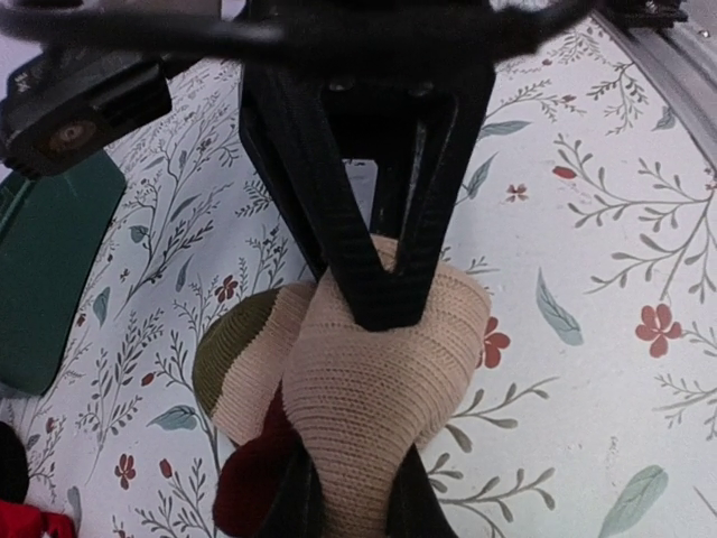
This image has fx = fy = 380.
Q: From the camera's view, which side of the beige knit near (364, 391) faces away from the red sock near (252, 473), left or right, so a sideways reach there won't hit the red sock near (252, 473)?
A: right
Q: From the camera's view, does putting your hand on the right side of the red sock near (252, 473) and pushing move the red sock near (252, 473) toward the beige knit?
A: no
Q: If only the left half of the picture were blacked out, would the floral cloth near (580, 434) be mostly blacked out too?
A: no
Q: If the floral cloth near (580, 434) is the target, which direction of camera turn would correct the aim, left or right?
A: right
